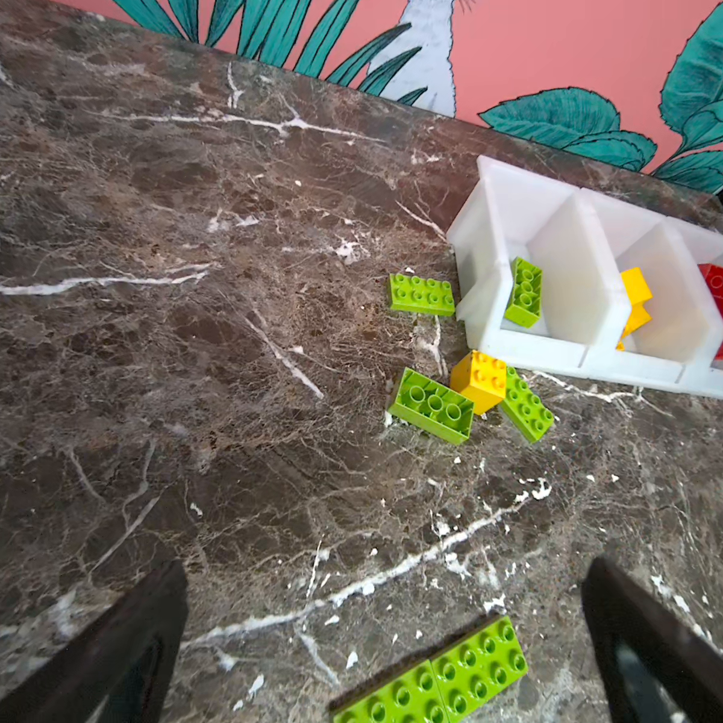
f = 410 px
Operator: In a selfie-style mirrored version of this photo, is the small yellow cube at column 478, row 375 on the left side?
Robot: yes
Operator: If you slide a card upward over the picture from the bottom, which of the yellow brick at column 643, row 297 or the long green brick at column 482, row 664 disappears sooner?
Robot: the long green brick
Operator: Suppose the small yellow cube at column 478, row 375 gets nudged to the left in the picture; would it end up more centred?
Robot: yes
Operator: Scrolling through this picture from its lower end, which of the long green brick at column 482, row 664 or the studded green brick at column 426, row 402 do you come across first?
Robot: the long green brick
Operator: If a grayscale depth render shows close things white and distant things black, which would be whiter, the long green brick at column 482, row 664 or the yellow brick at column 643, row 297?
Robot: the long green brick
Operator: If this image were projected onto a see-through screen, is the long green brick at column 482, row 664 on the right or left for viewers behind the screen?
Robot: left
